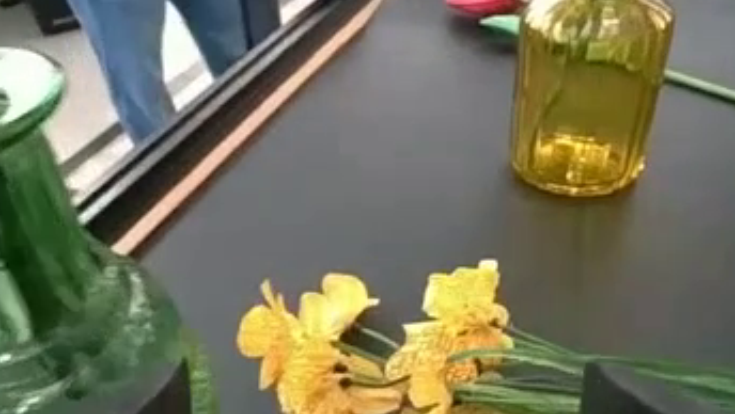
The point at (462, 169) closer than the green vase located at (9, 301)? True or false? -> false
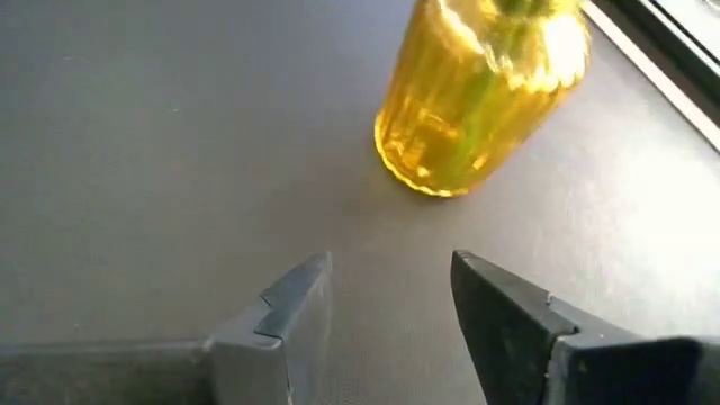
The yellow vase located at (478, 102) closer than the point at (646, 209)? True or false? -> true
